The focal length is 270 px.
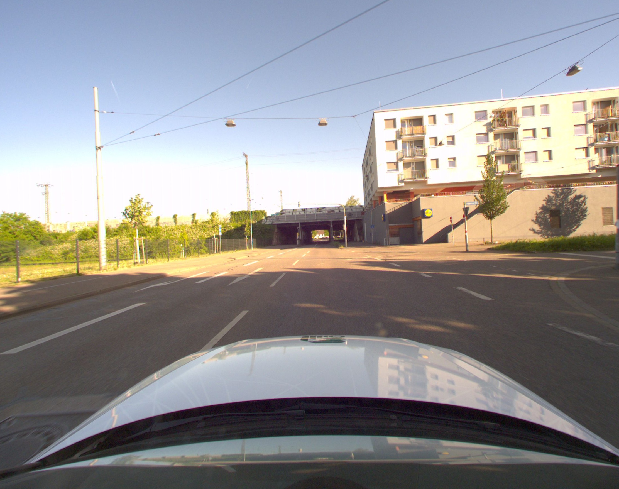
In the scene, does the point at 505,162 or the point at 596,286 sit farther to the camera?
the point at 505,162

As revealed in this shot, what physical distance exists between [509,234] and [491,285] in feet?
91.1

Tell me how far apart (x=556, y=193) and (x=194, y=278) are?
122 feet

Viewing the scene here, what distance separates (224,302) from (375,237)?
38691 millimetres

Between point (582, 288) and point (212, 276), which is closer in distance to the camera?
point (582, 288)

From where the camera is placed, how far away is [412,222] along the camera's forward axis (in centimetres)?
3551

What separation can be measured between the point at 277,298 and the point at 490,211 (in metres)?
27.2

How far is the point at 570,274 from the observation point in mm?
8703

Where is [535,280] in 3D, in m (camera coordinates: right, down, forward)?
(6.80, 1.07, 7.93)

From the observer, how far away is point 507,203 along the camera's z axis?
25.6m

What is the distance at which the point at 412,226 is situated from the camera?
116 feet

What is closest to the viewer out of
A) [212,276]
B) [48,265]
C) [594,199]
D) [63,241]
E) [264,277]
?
[264,277]

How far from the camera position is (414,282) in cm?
835

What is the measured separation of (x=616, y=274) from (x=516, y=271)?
247 centimetres

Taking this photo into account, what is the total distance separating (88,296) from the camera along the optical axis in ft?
30.1

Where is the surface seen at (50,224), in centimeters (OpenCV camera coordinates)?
(-6835, -551, 7396)

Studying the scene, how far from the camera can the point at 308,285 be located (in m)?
8.59

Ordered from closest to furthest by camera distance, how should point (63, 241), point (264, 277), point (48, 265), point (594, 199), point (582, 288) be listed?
point (582, 288) → point (264, 277) → point (594, 199) → point (48, 265) → point (63, 241)

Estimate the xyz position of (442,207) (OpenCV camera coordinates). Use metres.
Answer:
(15.86, -4.35, 31.31)

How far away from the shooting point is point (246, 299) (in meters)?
7.04

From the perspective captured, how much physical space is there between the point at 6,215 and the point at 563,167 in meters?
105

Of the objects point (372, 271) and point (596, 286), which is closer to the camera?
point (596, 286)

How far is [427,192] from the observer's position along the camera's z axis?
37558 mm
